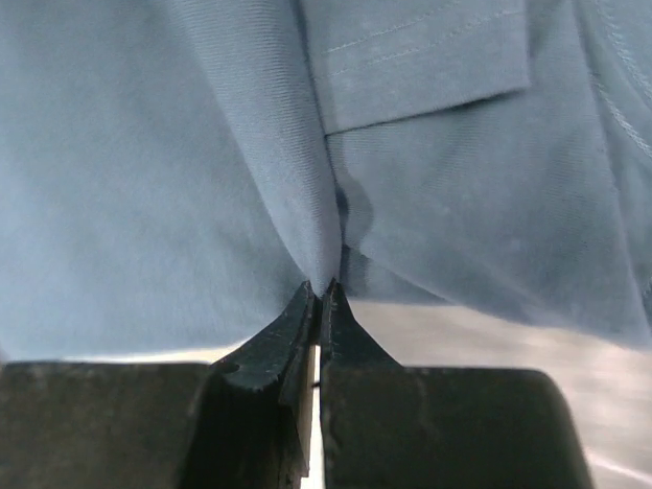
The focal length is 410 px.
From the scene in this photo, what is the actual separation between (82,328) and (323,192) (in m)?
0.132

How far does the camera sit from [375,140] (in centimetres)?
13.1

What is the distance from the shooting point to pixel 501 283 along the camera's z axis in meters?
0.130

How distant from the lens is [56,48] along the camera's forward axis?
0.489ft

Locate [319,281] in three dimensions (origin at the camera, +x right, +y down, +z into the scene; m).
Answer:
(-0.002, 0.013, 0.142)

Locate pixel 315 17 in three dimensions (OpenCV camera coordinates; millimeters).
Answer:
(-3, -67, 119)

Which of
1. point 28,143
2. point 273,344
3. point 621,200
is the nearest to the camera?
point 273,344

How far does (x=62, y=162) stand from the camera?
6.48 inches

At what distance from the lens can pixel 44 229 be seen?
0.177m

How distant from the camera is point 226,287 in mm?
155

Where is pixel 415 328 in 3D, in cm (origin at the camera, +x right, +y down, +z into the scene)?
(3.4, 3.2, 15.7)

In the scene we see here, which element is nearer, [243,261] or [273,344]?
[273,344]

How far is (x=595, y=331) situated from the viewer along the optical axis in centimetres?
12.5

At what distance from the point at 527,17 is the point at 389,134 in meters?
0.047

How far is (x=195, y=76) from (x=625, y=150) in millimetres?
133

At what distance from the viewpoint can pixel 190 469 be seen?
31 mm

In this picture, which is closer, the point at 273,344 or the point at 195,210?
the point at 273,344

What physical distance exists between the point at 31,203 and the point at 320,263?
129mm

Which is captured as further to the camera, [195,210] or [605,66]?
[195,210]

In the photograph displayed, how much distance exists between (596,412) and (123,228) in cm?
19.0

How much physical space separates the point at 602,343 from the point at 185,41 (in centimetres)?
17.0

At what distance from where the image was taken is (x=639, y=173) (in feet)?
0.353

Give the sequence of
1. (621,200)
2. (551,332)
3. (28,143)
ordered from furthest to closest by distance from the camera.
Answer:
1. (28,143)
2. (551,332)
3. (621,200)
